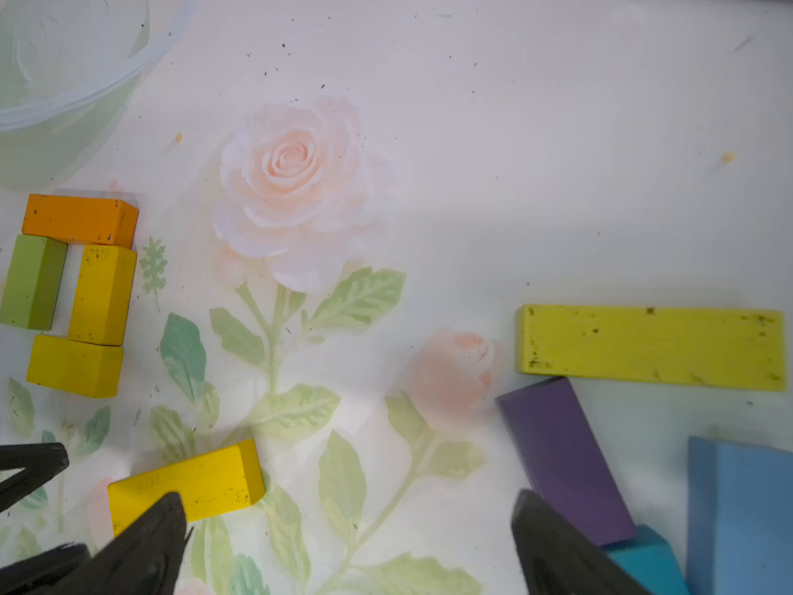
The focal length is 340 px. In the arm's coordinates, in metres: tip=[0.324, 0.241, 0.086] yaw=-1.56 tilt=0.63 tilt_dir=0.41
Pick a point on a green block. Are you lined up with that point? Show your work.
Green block: pixel (29, 302)
Spot straight below the gripper: (391, 435)
Error right in the picture ≈ -0.242 m
Error up in the picture ≈ 0.068 m
Picture right, in the arm's axes = (cos(yaw), sin(yaw)) = (cos(-1.56), sin(-1.56)) = (0.011, -1.000)
Picture up, in the arm's axes = (-sin(yaw), cos(yaw)) = (1.000, 0.011)
Move = error right * picture right + error up * picture up = -0.242 * (0.011, -1.000) + 0.068 * (1.000, 0.011) = (0.065, 0.243) m
Goal = tip + move = (0.324, 0.241) + (0.065, 0.243) = (0.389, 0.484) m
Distance to move = sqrt(0.065^2 + 0.243^2) = 0.252 m
Lined up (within 0.02 m)? 0.252 >= 0.02, so no
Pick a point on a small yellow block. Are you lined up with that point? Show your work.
Small yellow block: pixel (102, 297)
Spot straight below the gripper: (391, 435)
Error right in the picture ≈ -0.179 m
Error up in the picture ≈ 0.069 m
Picture right, in the arm's axes = (cos(yaw), sin(yaw)) = (cos(-1.56), sin(-1.56)) = (0.011, -1.000)
Picture up, in the arm's axes = (-sin(yaw), cos(yaw)) = (1.000, 0.011)
Move = error right * picture right + error up * picture up = -0.179 * (0.011, -1.000) + 0.069 * (1.000, 0.011) = (0.067, 0.180) m
Goal = tip + move = (0.324, 0.241) + (0.067, 0.180) = (0.391, 0.421) m
Distance to move = sqrt(0.067^2 + 0.180^2) = 0.192 m
Lined up (within 0.02 m)? 0.192 >= 0.02, so no
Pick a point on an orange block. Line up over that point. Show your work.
Orange block: pixel (98, 221)
Spot straight below the gripper: (391, 435)
Error right in the picture ≈ -0.188 m
Error up in the picture ≈ 0.116 m
Picture right, in the arm's axes = (cos(yaw), sin(yaw)) = (cos(-1.56), sin(-1.56)) = (0.011, -1.000)
Picture up, in the arm's axes = (-sin(yaw), cos(yaw)) = (1.000, 0.011)
Move = error right * picture right + error up * picture up = -0.188 * (0.011, -1.000) + 0.116 * (1.000, 0.011) = (0.114, 0.189) m
Goal = tip + move = (0.324, 0.241) + (0.114, 0.189) = (0.438, 0.430) m
Distance to move = sqrt(0.114^2 + 0.189^2) = 0.221 m
Already lined up (within 0.02 m)? 0.221 >= 0.02, so no
